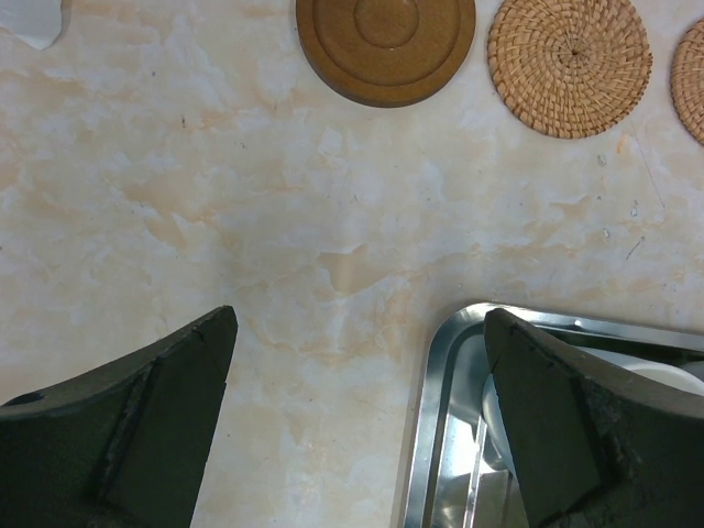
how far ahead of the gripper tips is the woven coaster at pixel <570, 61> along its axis 19.3 cm.
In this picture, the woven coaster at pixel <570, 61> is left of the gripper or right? Right.
